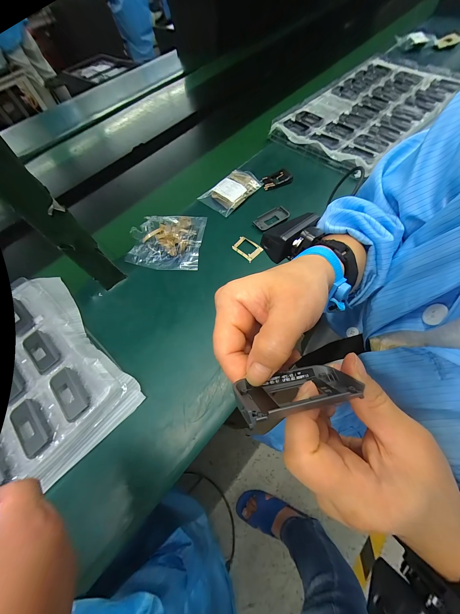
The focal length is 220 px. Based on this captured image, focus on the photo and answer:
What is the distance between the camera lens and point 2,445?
0.957 feet

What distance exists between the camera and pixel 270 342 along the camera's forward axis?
12.9 cm

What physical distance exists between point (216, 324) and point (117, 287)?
33.1 cm

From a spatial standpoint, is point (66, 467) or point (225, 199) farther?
point (225, 199)

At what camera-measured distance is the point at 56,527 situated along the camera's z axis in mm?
152

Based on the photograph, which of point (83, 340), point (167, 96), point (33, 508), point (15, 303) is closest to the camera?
point (33, 508)

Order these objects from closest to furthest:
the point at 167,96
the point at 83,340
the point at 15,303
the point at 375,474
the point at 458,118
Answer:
the point at 375,474
the point at 458,118
the point at 83,340
the point at 15,303
the point at 167,96

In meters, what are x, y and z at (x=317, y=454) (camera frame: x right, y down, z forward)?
(0.045, 0.076, 0.112)

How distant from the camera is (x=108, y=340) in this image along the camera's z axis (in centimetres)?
37.1

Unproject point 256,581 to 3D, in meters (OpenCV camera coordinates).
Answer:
(0.088, 0.922, 0.728)

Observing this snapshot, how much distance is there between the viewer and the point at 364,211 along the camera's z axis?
23.0 centimetres

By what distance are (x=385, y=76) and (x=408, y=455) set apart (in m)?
1.008

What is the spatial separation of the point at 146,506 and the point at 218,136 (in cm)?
106.3

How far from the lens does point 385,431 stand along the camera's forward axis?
128 millimetres

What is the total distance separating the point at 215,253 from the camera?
0.437m

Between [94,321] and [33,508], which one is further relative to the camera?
[94,321]

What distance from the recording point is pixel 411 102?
59.1cm

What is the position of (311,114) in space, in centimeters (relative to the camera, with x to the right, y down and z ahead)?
(22.1, -52.4, 59.1)

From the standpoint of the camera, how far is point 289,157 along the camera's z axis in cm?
54.3

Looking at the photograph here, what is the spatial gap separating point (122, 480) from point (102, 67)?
2150mm

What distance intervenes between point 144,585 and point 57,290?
50.8cm

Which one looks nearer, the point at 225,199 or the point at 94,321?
the point at 94,321

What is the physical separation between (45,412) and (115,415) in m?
0.095
